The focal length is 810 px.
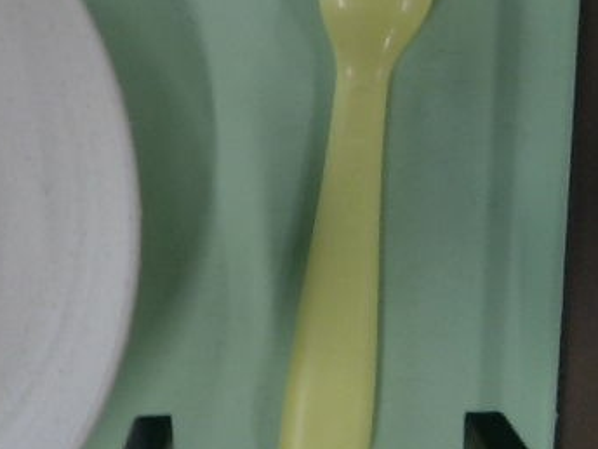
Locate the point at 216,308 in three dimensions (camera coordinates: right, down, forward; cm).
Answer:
(-2.0, 2.1, 19.9)

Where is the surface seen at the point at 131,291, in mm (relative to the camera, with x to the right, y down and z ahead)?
(-35, 14, 169)

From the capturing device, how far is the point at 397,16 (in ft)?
0.593

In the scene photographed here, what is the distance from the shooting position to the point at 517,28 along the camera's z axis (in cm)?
18.6

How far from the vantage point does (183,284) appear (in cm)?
19.8

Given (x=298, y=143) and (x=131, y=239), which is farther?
(x=298, y=143)

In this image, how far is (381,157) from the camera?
0.189 meters

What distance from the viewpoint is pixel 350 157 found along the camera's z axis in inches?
7.42

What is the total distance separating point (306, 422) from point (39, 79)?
104mm

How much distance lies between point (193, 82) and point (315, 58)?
2.9cm

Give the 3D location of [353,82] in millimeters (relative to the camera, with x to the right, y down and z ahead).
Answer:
(13, -33, 185)

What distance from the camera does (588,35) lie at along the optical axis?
0.619ft

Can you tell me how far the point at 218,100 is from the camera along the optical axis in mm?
189

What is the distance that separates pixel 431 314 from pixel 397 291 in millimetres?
10

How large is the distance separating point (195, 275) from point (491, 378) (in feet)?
0.249

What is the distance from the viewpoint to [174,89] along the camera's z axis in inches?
7.40

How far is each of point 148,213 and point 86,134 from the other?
0.083ft

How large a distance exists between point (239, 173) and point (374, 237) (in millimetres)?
35

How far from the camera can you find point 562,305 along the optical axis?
0.202 metres
